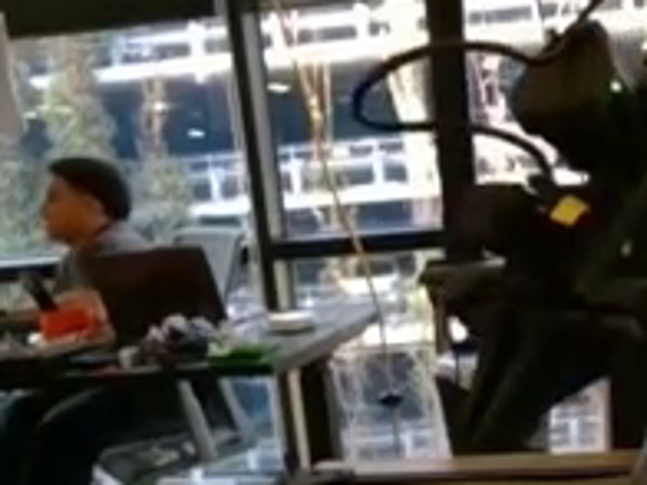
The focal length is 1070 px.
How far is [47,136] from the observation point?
3764mm

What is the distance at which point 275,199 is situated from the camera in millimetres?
3598

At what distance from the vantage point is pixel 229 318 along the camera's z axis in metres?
2.641

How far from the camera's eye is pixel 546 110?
1.964ft

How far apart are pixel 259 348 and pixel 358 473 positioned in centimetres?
147.3

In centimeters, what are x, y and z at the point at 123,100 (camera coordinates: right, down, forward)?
(-60.2, -44.1, 368.5)

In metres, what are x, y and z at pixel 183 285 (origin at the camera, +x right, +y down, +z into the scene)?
(-0.310, 0.106, 2.634)

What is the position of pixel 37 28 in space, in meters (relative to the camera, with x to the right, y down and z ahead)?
(-0.862, -0.664, 3.733)

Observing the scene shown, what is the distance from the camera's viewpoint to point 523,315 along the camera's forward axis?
605mm

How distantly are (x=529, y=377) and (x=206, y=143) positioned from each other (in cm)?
309.5

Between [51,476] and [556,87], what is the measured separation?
2759mm

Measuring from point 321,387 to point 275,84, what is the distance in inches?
54.06

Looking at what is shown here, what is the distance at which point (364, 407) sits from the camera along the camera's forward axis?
3290 millimetres

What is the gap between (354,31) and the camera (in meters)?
3.499

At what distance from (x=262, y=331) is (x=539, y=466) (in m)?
1.721

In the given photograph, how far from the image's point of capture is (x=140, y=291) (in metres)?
2.655

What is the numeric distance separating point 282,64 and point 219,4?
25.3 cm

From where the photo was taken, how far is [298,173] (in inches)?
140.53
